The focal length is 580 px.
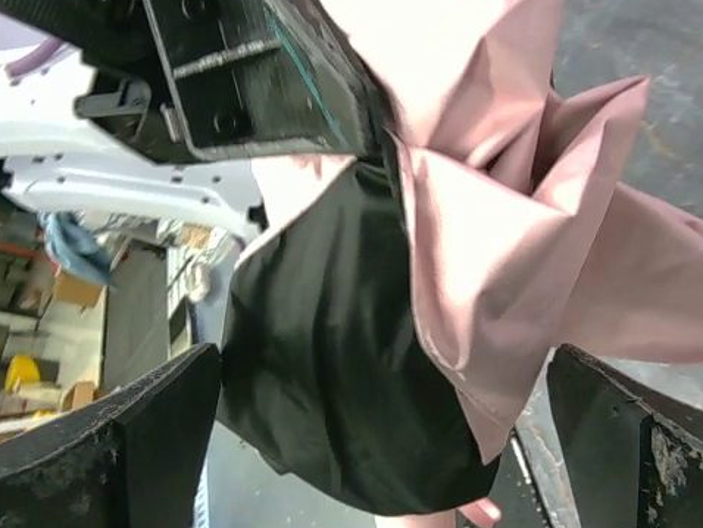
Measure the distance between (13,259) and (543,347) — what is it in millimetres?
6111

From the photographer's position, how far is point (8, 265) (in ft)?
17.569

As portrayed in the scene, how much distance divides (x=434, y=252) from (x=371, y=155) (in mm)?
21

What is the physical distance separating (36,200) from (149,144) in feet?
0.614

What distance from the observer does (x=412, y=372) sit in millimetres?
125

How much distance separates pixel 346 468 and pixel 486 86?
10.0cm

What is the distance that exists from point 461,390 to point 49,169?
0.409m

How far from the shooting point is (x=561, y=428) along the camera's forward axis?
135 millimetres

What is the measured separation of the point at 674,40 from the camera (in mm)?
371

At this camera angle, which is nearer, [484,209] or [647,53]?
[484,209]

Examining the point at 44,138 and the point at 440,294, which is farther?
the point at 44,138

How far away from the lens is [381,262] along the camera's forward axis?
0.118 meters

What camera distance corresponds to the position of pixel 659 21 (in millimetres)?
384

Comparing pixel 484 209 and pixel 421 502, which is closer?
pixel 484 209

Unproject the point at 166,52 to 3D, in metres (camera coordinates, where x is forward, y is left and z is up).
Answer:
(0.158, 0.049, 0.056)

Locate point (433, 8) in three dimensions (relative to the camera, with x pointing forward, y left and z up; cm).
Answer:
(9.6, -1.4, 4.2)

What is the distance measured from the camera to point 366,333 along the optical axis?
12.3cm

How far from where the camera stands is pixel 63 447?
85 mm

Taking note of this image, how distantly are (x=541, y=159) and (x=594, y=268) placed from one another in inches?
1.20

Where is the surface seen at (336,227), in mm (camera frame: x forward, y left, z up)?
(122, 3, 8)

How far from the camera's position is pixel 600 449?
10.8cm

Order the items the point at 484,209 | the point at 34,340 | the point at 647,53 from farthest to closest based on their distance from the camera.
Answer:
the point at 34,340 > the point at 647,53 > the point at 484,209

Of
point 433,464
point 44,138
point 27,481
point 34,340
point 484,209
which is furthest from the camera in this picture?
point 34,340
